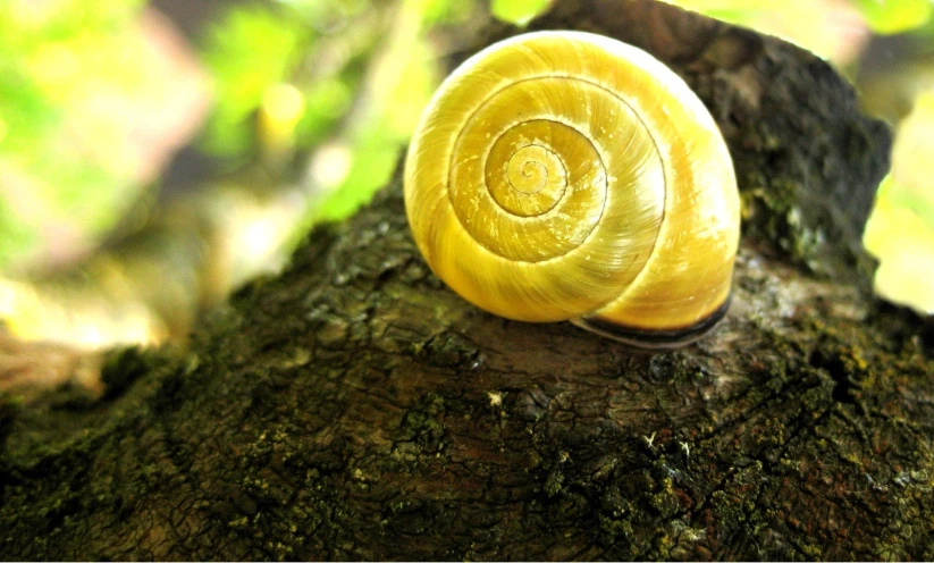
Let me know the depth of the snail shell located at (577, 188).
[A] 3 cm
[B] 4 cm
[B] 4 cm
How wide is the snail shell located at (577, 188) from the gripper's point of view?
[A] 2 cm
[B] 1 cm
[A] 2 cm
